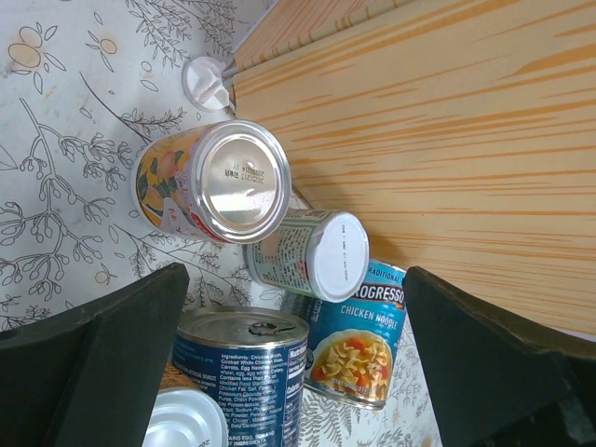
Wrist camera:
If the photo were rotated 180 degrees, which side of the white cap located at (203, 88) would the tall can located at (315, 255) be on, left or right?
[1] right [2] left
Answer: 2
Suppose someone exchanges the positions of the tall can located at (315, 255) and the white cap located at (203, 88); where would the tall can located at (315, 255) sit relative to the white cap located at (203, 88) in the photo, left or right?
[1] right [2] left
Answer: 2
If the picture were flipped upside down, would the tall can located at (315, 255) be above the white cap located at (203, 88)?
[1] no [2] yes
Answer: 2
